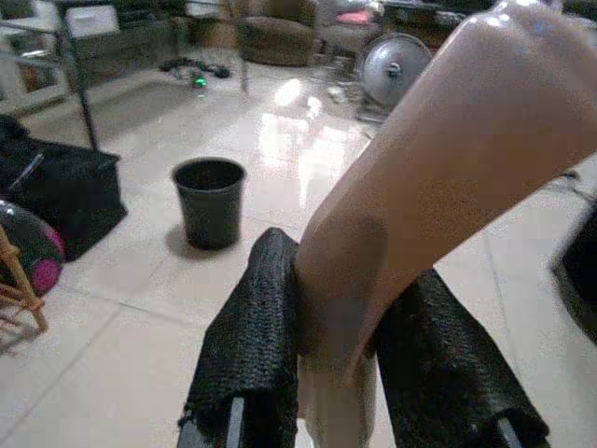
<question>Point (x=168, y=246) vs point (x=83, y=357): is the first one nearer the camera?
a) Yes
b) No</question>
<answer>b</answer>
<question>Estimate how far from the lens point (x=34, y=363) is.
a) 6.4in
b) 11.1in
c) 19.5in
d) 34.1in</question>
<answer>d</answer>
<question>What distance separates point (x=344, y=372) from the camera?
a) 1.6in
b) 3.1in</question>
<answer>b</answer>
<question>Now determine: point (x=321, y=230) or point (x=559, y=362), which is farther from the camera?
a) point (x=321, y=230)
b) point (x=559, y=362)</question>
<answer>b</answer>
<question>If I'm looking through this camera, how far away is point (x=145, y=308)?
a) 10.8in
b) 20.6in
c) 75.5in
d) 39.4in</question>
<answer>d</answer>
<question>How far would I have to move to get from point (x=168, y=246) to point (x=559, y=362) in a straight line?
a) 22.8in
b) 45.0in</question>
<answer>b</answer>
